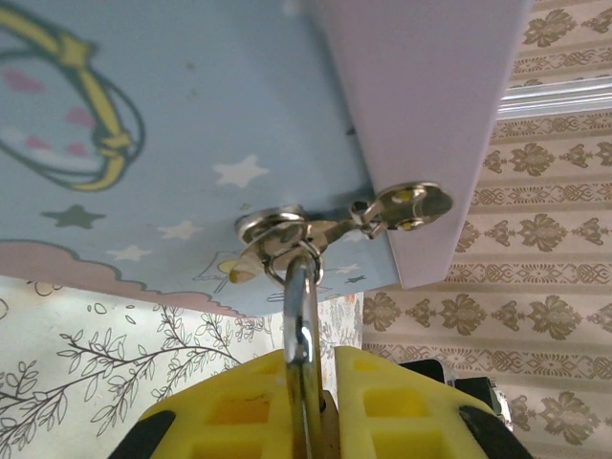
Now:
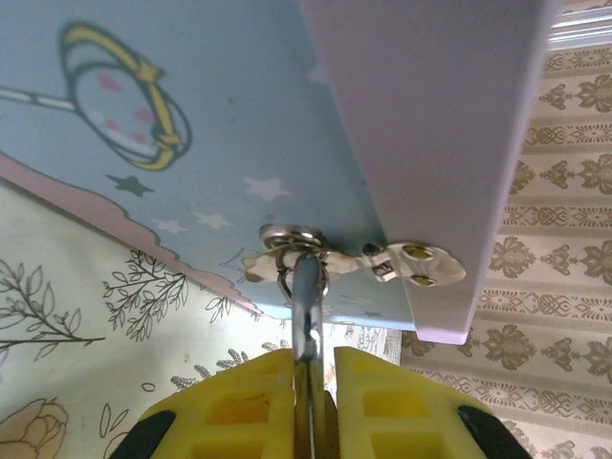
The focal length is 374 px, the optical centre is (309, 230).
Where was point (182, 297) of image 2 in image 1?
[57, 415]
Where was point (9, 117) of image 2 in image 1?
out of view
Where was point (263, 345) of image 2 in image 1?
hidden
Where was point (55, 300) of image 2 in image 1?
out of view
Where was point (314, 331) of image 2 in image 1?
moved
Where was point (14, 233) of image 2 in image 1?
out of view
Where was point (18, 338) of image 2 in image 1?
out of view
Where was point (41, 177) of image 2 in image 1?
out of view
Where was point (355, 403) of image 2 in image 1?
on the gripper
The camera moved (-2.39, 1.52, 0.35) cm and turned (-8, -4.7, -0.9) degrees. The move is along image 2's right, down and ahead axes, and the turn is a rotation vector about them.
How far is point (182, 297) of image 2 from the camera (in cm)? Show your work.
Same point in image 1: (57, 415)
Lens distortion: small
Without the rotation = (57, 415) rotated by (8, 4.7, 0.9) degrees = (109, 344)
Shift in x = 109 − 182 = -73 px
Pixels from centre = 109 − 309 = -200 px
Depth = (focal length × move right − pixels from centre × move ahead) ÷ shift = (374 × (-2.39) − (-200) × 0.35) ÷ (-73) = (-893.86 − (-70)) ÷ (-73) = -823.86 ÷ (-73) = 11.3 cm
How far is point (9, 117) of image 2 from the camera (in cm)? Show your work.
Same point in image 1: out of view, so can't triangulate
Depth by eye ≈ 5.0 cm
